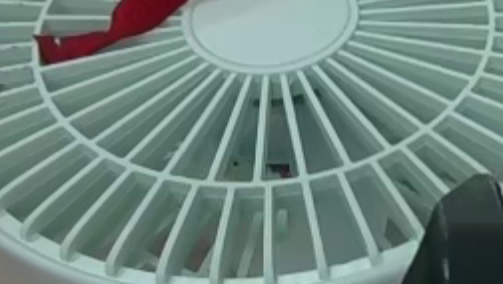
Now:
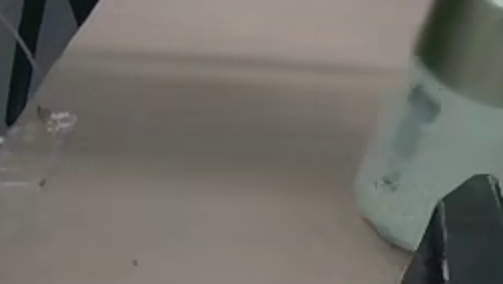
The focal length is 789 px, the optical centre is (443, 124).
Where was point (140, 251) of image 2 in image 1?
hidden
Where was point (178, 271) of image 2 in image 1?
hidden
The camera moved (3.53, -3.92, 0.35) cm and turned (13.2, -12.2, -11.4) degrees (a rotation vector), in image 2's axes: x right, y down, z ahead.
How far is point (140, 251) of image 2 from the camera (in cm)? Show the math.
Match in image 1: hidden, so can't triangulate
Depth by eye ≈ 29.8 cm
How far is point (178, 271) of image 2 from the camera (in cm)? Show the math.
Match in image 1: hidden, so can't triangulate
Depth by eye ≈ 29.3 cm
